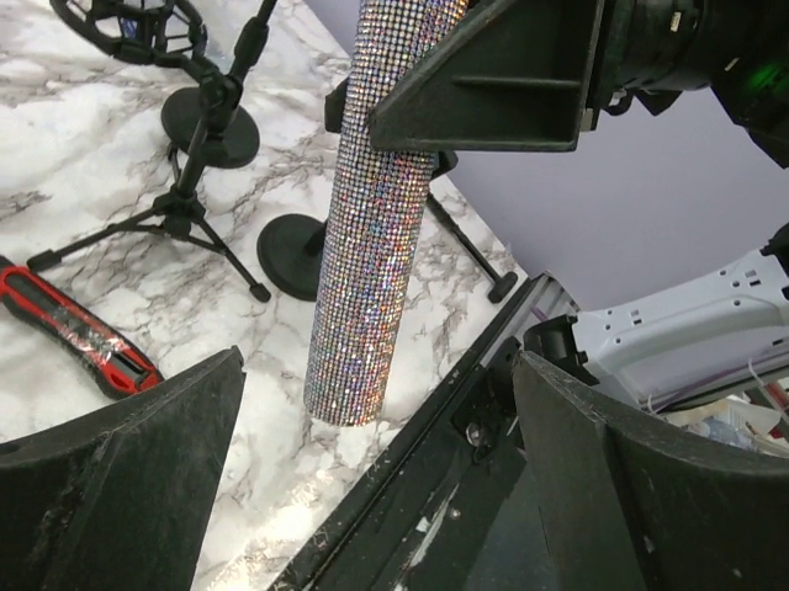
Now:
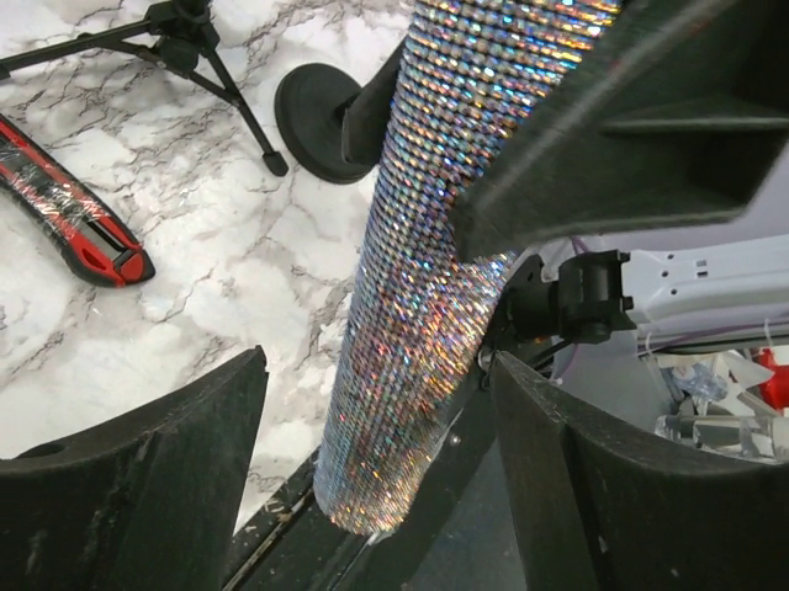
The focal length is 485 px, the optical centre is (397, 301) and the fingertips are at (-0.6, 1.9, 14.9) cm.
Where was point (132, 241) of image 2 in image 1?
[148, 365]
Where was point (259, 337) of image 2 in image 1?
[257, 433]
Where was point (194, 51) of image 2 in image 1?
[188, 221]
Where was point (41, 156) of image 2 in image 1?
[81, 311]
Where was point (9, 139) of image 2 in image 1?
[59, 303]
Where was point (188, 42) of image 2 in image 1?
[184, 217]
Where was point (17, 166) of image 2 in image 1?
[65, 320]
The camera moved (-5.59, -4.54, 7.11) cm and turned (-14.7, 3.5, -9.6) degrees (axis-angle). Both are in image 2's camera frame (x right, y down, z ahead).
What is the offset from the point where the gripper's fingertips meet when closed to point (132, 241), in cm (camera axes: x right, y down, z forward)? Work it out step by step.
Match in image 1: (148, 365)
Lens distortion: small
Without the rotation = (148, 365) rotated by (14.7, -3.5, 9.6) degrees = (110, 193)
Disparity in y = 193 - 241 = -48 px
Pixels from centre = 193 - 301 = -108 px
Depth = (focal length * move down - pixels from centre * move ahead) / disparity = (485 * (-4.54) - (-108) * 7.11) / (-48) = (-2201.9 - (-767.88)) / (-48) = -1434.02 / (-48) = 29.9 cm
Right of the camera ≈ -16.6 cm
Down from the camera ≈ -3.7 cm
From the fingertips = (right, down, depth) - fingertips = (-16.6, -3.7, 29.9) - (-0.6, 1.9, 14.9) = (-16.0, -5.6, 15.0) cm
Would closing now pinch that exact spot? no
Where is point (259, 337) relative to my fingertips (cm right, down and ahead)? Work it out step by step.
Match in image 1: (257, 433)
Lens distortion: small
Without the rotation = (257, 433) rotated by (14.7, -3.5, 9.6) degrees = (219, 280)
Disparity in y = 280 - 337 = -57 px
Pixels from centre = 280 - 301 = -21 px
Depth = (focal length * move down - pixels from centre * move ahead) / disparity = (485 * (-4.54) - (-21) * 7.11) / (-57) = (-2201.9 - (-149.31)) / (-57) = -2052.59 / (-57) = 36.0 cm
Right of the camera = (x - centre x) * depth / focal length = (259 - 397) * 36.0 / 485 = -10.2 cm
Down from the camera = (y - centre y) * depth / focal length = (337 - 301) * 36.0 / 485 = 2.7 cm
From the fingertips = (right, down, depth) - fingertips = (-10.2, 2.7, 36.0) - (-0.6, 1.9, 14.9) = (-9.6, 0.8, 21.1) cm
Would closing now pinch that exact spot? no
